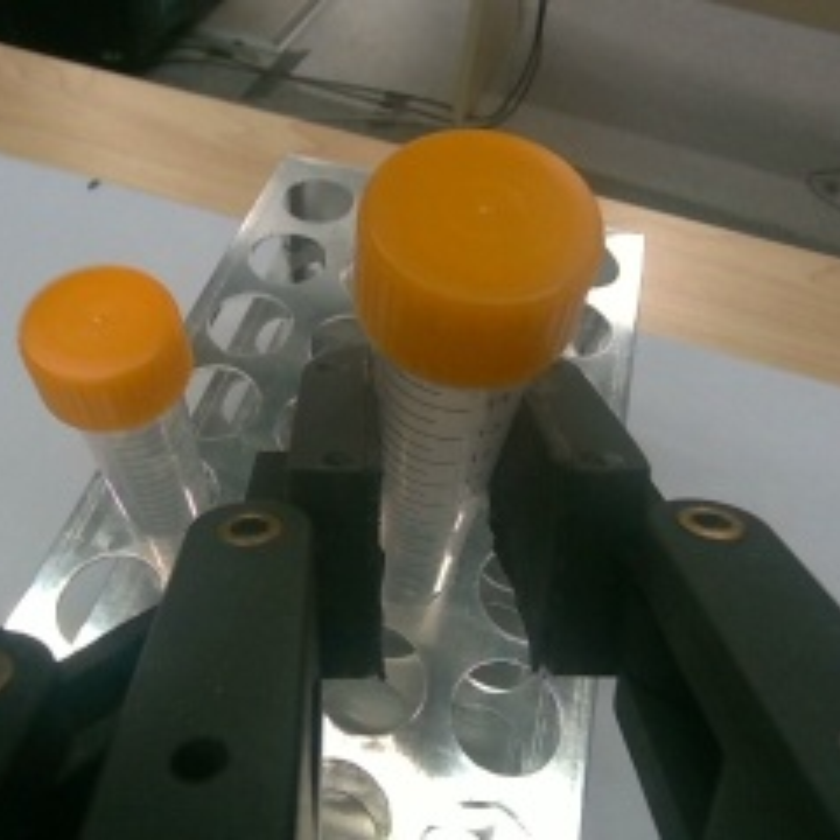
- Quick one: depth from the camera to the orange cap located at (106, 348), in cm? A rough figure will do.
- Seen from the camera, the orange cap located at (106, 348) lies at a depth of 10 centimeters.
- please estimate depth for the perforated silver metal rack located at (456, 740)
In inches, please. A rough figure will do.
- Seen from the camera, the perforated silver metal rack located at (456, 740) lies at a depth of 5 inches.
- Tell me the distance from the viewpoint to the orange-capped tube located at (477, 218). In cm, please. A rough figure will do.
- The estimated depth of the orange-capped tube located at (477, 218) from the camera is 6 centimeters.
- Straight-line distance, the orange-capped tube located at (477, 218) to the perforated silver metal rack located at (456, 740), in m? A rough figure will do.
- Going straight from the orange-capped tube located at (477, 218) to the perforated silver metal rack located at (456, 740) covers 0.09 meters.
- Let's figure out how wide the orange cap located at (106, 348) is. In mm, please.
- A gripper closing on the orange cap located at (106, 348) needs an opening of about 20 millimeters.
